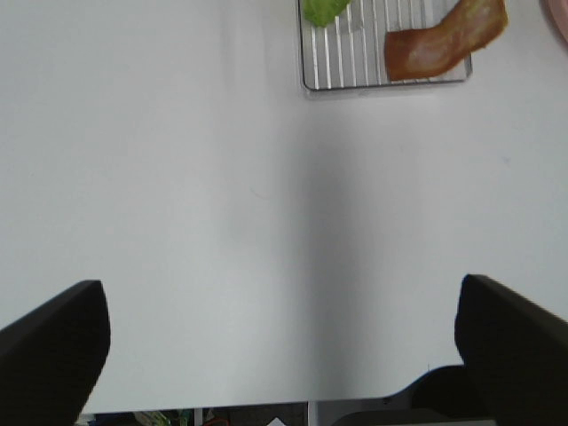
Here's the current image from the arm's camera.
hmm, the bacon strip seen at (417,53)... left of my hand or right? right
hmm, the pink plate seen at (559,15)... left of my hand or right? right
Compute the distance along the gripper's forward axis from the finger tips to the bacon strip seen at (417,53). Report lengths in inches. 11.7 inches
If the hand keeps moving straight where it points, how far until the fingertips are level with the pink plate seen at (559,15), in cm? 29.8 centimetres
